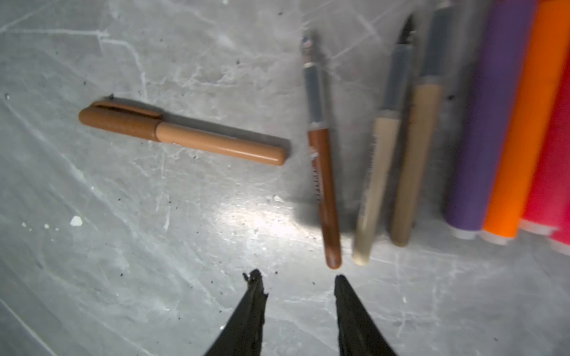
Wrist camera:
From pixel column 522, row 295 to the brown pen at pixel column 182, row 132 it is 21.6 cm.
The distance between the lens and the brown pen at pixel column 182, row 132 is 11.9 cm.
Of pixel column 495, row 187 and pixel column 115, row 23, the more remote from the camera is pixel column 115, row 23.
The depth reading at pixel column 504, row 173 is 9.0 cm.
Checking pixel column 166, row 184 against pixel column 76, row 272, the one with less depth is pixel column 166, row 184.
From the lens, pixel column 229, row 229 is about 13.9 cm away.
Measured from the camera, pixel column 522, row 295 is 11.4 cm away.
